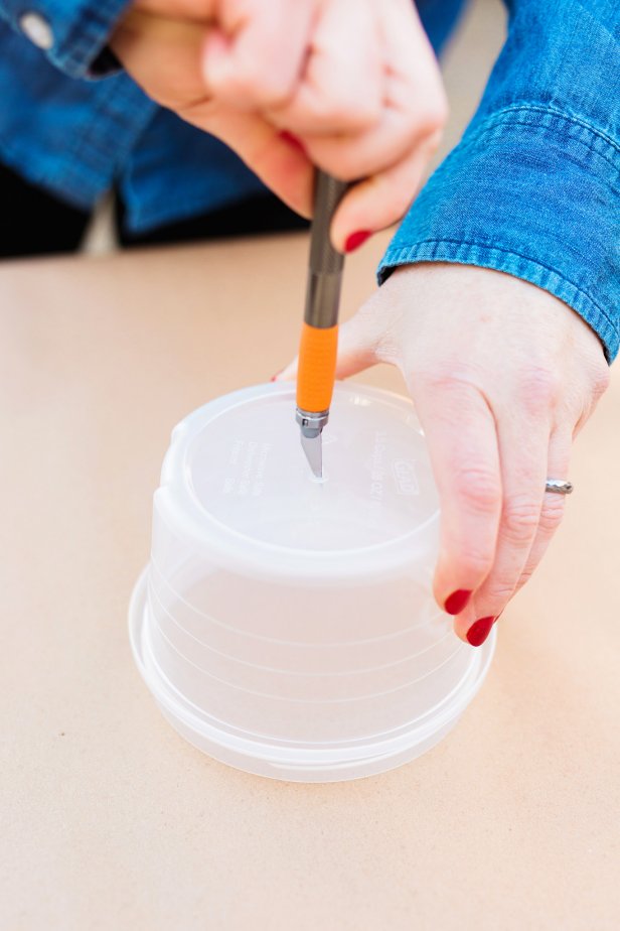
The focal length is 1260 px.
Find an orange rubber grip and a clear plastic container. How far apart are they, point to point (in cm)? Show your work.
Orange rubber grip: pixel (316, 368), depth ≈ 41.4 cm
Clear plastic container: pixel (299, 591), depth ≈ 39.6 cm
Difference in the image plane ≈ 7.2 cm
Depth difference = 41.4 - 39.6 = 1.8 cm
Distance = sqrt(difference in the image plane^2 + depth difference^2) = sqrt(7.2^2 + 1.8^2) = 7.4 cm
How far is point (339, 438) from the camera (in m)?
0.460
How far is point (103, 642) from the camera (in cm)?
45.2
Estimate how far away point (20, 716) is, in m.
0.424
